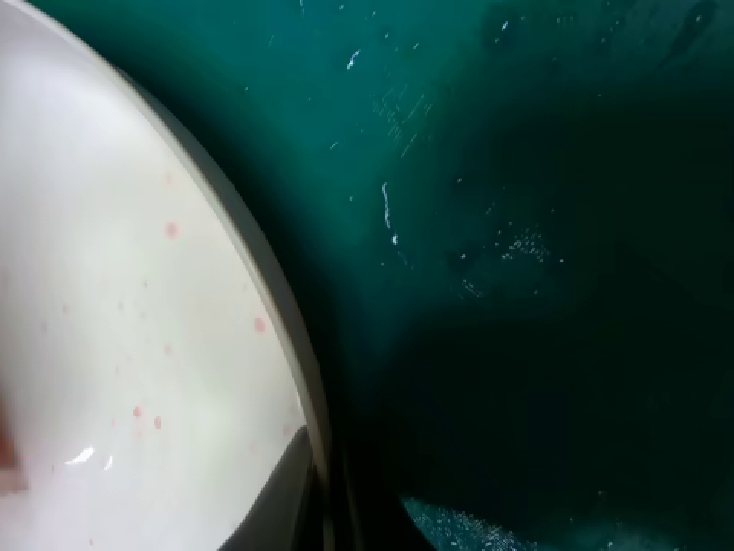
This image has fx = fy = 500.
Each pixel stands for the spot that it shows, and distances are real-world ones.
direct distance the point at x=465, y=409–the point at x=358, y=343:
2.2cm
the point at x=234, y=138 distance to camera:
9.5cm
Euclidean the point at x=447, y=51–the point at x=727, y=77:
3.6cm
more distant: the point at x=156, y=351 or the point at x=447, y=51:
the point at x=156, y=351
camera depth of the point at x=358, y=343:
9.4cm
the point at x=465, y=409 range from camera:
8.9cm
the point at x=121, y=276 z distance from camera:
10.4cm
